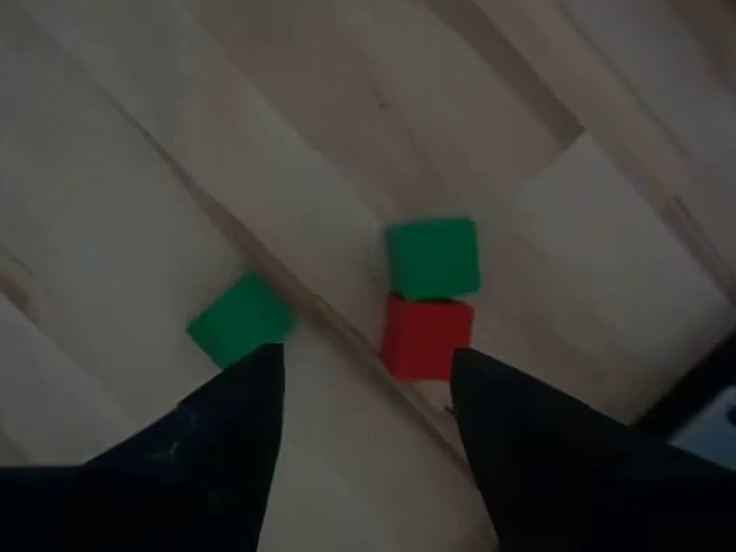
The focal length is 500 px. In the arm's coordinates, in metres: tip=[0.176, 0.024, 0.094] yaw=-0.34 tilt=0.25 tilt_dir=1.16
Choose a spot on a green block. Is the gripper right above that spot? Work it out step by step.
Green block: at (249, 321)
Where the gripper would land: (345, 291)
Offset right in the picture ≈ -0.040 m
Offset up in the picture ≈ -0.010 m
Picture right, in the arm's axes = (cos(yaw), sin(yaw)) = (cos(-0.34), sin(-0.34)) = (0.943, -0.333)
Picture up, in the arm's axes = (-sin(yaw), cos(yaw)) = (0.333, 0.943)
Move = offset right × picture right + offset up × picture up = -0.040 × (0.943, -0.333) + (-0.010) × (0.333, 0.943) = (-0.041, 0.004) m
Goal = tip + move = (0.176, 0.024) + (-0.041, 0.004) = (0.135, 0.028) m
Distance to move = √((-0.041)² + 0.004²) = 0.041 m
Lined up (within 0.02 m)? 0.041 ≥ 0.02, so no
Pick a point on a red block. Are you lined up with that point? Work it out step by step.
Red block: at (430, 324)
Where the gripper would land: (345, 291)
Offset right in the picture ≈ 0.031 m
Offset up in the picture ≈ -0.009 m
Picture right, in the arm's axes = (cos(yaw), sin(yaw)) = (cos(-0.34), sin(-0.34)) = (0.943, -0.333)
Picture up, in the arm's axes = (-sin(yaw), cos(yaw)) = (0.333, 0.943)
Move = offset right × picture right + offset up × picture up = 0.031 × (0.943, -0.333) + (-0.009) × (0.333, 0.943) = (0.026, -0.019) m
Goal = tip + move = (0.176, 0.024) + (0.026, -0.019) = (0.202, 0.005) m
Distance to move = √(0.026² + (-0.019)²) = 0.032 m
Lined up (within 0.02 m)? 0.032 ≥ 0.02, so no
